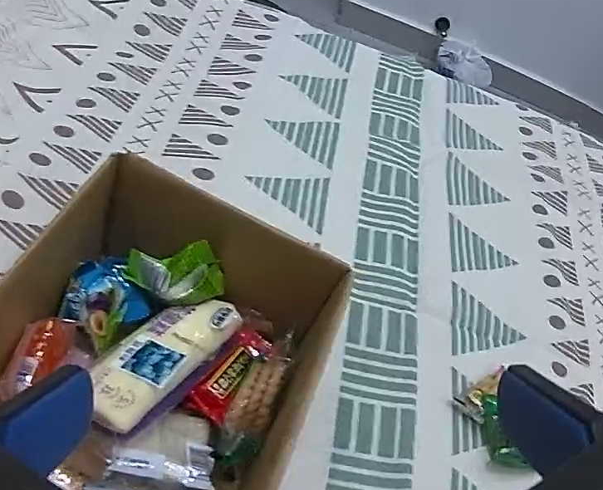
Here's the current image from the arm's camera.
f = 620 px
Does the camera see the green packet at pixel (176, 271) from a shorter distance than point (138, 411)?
nope
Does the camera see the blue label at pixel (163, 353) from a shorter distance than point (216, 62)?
yep
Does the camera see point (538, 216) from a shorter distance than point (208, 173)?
nope
